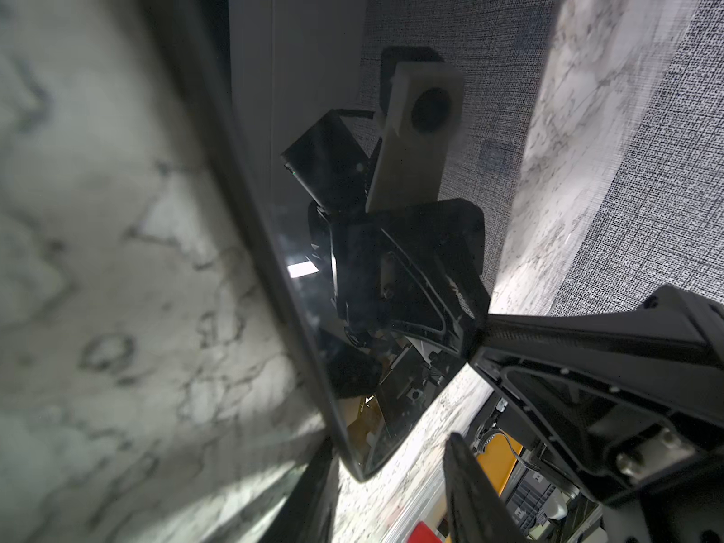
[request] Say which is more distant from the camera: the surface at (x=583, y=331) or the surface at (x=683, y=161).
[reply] The surface at (x=683, y=161)
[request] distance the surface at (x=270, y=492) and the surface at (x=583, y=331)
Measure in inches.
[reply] ~4.3 inches
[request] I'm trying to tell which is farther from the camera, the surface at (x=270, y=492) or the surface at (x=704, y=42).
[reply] The surface at (x=704, y=42)
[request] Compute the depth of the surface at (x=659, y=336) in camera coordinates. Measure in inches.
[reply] ~3.8 inches
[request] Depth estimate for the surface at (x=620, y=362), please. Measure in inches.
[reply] ~3.7 inches
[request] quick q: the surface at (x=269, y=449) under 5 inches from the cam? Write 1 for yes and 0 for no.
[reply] 1
